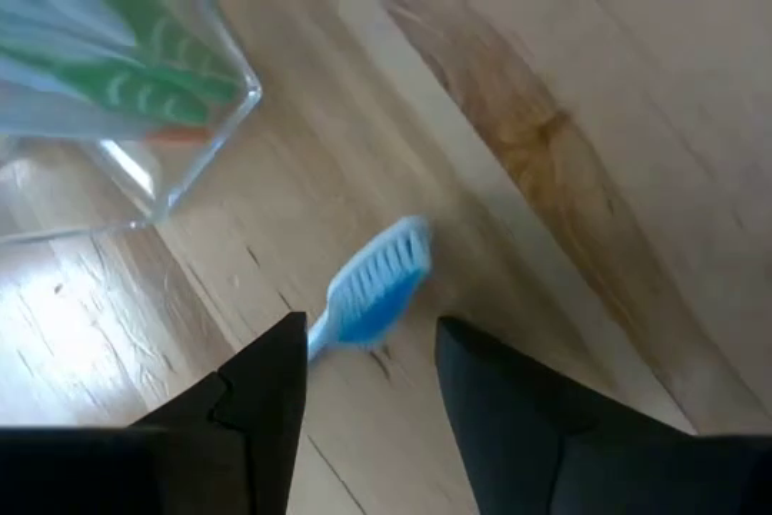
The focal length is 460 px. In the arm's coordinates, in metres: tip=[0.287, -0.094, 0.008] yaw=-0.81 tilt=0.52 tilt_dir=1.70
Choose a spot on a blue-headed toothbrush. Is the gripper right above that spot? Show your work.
Blue-headed toothbrush: at (370, 286)
Where the gripper would land: (374, 341)
Gap right in the picture ≈ 0.001 m
Gap up in the picture ≈ 0.014 m
Picture right, in the arm's axes = (cos(yaw), sin(yaw)) = (cos(-0.81), sin(-0.81)) = (0.689, -0.724)
Picture up, in the arm's axes = (-sin(yaw), cos(yaw)) = (0.724, 0.689)
Move = gap right · picture right + gap up · picture up = 0.001 · (0.689, -0.724) + 0.014 · (0.724, 0.689) = (0.011, 0.009) m
New position = tip + move = (0.287, -0.094) + (0.011, 0.009) = (0.298, -0.085) m
Length of the move = √(0.011² + 0.009²) = 0.014 m
Lined up (within 0.02 m)? 0.014 < 0.02, so yes
